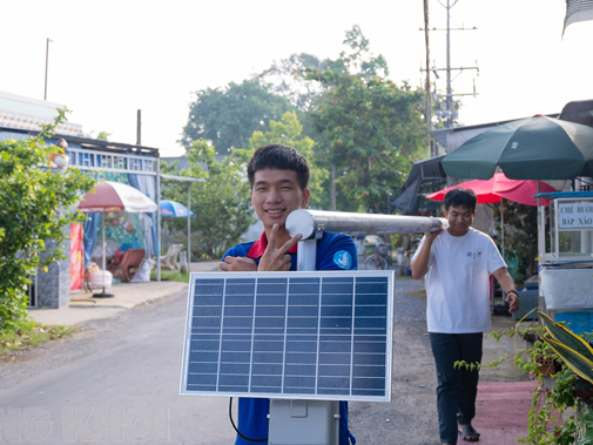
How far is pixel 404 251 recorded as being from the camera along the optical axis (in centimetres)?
2073

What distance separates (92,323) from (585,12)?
8653 mm

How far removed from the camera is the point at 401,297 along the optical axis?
14.9 metres

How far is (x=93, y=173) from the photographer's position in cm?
1619

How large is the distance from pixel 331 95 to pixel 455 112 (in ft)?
31.0

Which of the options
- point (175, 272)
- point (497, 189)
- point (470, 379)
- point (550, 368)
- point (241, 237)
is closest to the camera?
point (550, 368)

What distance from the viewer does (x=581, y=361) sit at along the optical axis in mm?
3015

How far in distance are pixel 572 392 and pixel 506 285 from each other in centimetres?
142

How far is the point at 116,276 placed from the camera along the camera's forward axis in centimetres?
1904

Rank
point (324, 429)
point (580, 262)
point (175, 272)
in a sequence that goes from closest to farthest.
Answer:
1. point (324, 429)
2. point (580, 262)
3. point (175, 272)

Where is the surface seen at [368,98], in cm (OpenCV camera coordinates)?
(288, -500, 2860)

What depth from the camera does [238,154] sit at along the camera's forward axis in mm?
35647

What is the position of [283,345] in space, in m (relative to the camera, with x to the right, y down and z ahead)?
(-0.04, 0.36, 2.03)

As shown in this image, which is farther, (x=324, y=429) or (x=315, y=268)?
(x=315, y=268)

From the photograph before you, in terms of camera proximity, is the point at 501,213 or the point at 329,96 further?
the point at 329,96

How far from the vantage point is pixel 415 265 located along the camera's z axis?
506 cm

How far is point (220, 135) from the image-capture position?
2383 inches

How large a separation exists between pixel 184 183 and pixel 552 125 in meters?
20.8

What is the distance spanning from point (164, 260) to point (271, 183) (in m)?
20.4

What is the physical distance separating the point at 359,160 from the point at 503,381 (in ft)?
71.7

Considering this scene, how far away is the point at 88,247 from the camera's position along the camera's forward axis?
18233 mm

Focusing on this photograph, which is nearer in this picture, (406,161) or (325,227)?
(325,227)

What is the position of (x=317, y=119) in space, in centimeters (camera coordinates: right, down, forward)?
(87, -427, 2935)
